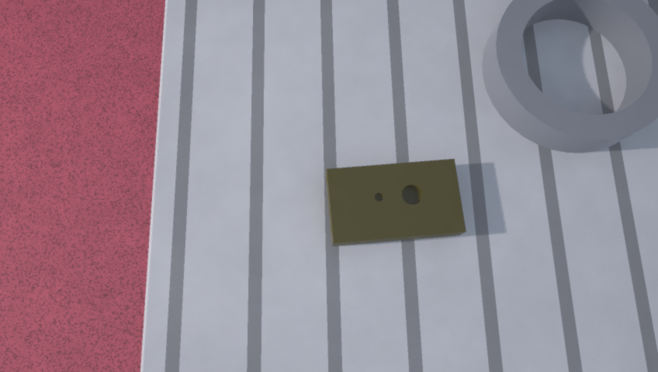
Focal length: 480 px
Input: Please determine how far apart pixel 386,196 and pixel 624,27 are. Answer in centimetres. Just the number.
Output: 18.1
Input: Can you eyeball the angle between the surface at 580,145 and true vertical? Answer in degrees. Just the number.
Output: 0
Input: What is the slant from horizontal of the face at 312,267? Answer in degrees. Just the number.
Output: 0
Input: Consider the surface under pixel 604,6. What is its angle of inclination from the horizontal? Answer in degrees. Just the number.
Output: 90
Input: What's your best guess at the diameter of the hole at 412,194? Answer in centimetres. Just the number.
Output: 1.1
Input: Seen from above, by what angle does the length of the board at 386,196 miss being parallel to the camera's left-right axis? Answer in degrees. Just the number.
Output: 5
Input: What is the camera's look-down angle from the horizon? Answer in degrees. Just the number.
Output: 76
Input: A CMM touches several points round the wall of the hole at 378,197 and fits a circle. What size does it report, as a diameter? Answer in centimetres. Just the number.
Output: 0.5
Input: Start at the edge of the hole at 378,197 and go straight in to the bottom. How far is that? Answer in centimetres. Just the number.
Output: 0.3
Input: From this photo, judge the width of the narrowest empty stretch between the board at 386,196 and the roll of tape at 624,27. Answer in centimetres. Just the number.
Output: 4.6
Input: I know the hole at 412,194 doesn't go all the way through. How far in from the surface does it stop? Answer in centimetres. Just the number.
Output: 0.5
